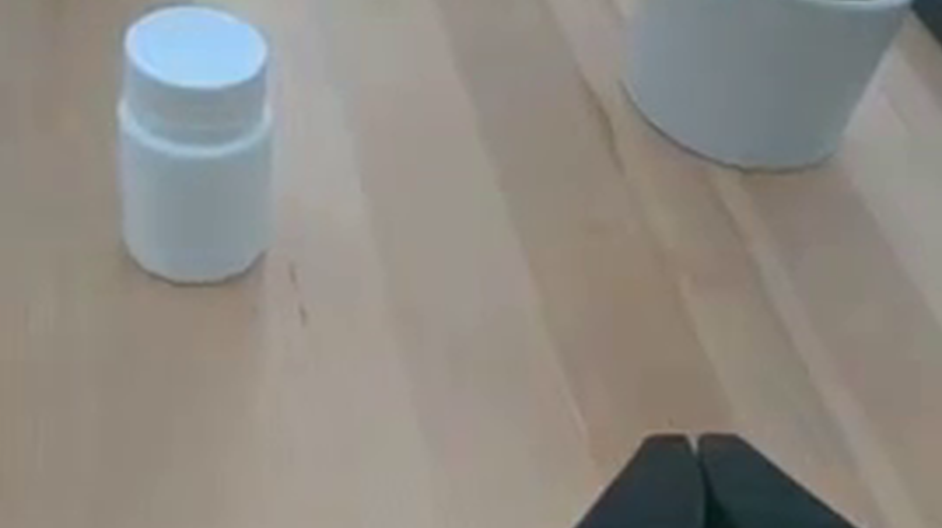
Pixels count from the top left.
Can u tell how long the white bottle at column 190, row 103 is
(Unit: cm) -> 7.6 cm.
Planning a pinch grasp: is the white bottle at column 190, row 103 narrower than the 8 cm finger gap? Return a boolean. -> True
